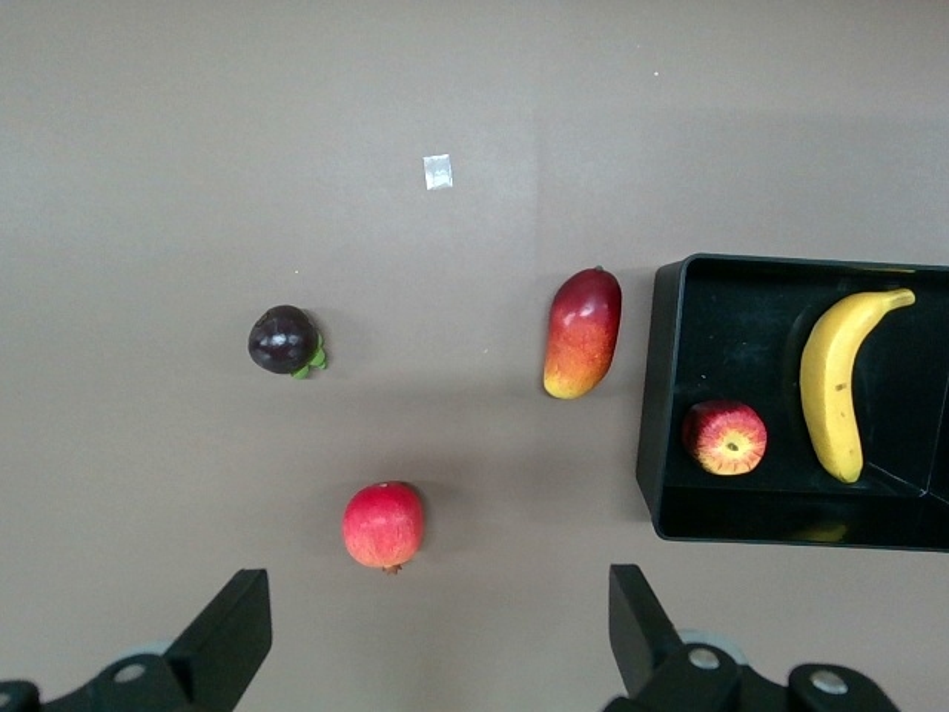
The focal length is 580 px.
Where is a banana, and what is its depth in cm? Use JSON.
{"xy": [835, 340], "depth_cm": 52.0}
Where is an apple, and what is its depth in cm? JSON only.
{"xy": [722, 430], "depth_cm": 50.7}
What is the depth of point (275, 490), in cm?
58.5
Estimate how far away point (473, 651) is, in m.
0.617
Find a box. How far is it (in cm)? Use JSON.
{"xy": [733, 318], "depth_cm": 55.3}
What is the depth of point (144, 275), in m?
0.547
